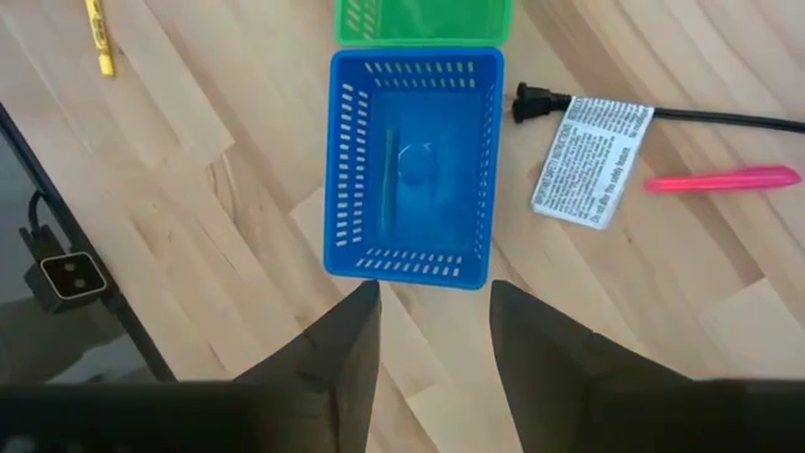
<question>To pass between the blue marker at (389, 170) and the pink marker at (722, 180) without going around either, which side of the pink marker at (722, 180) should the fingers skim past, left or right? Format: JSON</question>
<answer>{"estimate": "left"}</answer>
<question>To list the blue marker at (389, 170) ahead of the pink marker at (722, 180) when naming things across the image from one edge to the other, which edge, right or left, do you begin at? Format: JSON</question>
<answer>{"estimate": "left"}</answer>
